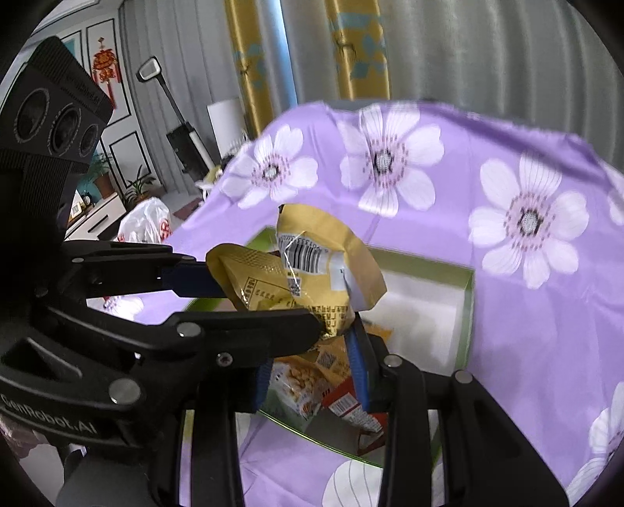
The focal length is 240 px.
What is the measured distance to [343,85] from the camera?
74.7 centimetres

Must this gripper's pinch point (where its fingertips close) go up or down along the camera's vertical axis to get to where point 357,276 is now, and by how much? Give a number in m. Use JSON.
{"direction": "up", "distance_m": 0.027}

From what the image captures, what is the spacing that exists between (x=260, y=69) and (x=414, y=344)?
1.193m

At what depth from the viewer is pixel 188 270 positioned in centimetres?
10.6

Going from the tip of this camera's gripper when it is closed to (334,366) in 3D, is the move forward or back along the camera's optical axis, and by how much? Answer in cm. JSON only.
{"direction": "forward", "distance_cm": 5.9}

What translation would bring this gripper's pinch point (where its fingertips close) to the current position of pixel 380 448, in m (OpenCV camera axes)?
(0.054, 0.124, 0.016)

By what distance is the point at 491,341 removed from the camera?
0.204 metres

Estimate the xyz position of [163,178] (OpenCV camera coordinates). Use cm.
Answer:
(-146.7, -74.6, 193.8)

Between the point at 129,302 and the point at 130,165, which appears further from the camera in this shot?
the point at 130,165

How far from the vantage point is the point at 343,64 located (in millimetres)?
654

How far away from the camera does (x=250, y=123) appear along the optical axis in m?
1.050

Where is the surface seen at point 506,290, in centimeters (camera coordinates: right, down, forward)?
(26.5, 4.9, 24.6)

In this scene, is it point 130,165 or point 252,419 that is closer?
point 252,419

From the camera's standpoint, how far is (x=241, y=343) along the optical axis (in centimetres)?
6.3

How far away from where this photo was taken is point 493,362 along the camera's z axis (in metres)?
0.184

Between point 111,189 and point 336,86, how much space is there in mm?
2030

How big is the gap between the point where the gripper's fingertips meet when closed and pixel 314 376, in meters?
0.094

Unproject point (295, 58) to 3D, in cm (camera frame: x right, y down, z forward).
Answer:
(-7.1, -77.9, 71.4)

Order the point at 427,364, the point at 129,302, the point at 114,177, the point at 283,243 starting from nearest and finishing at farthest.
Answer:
the point at 283,243
the point at 427,364
the point at 129,302
the point at 114,177

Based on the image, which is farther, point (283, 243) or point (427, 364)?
point (427, 364)

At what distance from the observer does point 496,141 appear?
0.280m

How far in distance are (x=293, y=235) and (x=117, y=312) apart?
16.65 inches

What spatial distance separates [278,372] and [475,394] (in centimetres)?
16.5

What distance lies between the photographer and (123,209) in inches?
61.58

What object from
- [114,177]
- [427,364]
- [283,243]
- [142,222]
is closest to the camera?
[283,243]

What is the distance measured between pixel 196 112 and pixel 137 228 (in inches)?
38.86

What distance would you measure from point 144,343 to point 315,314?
2.43 inches
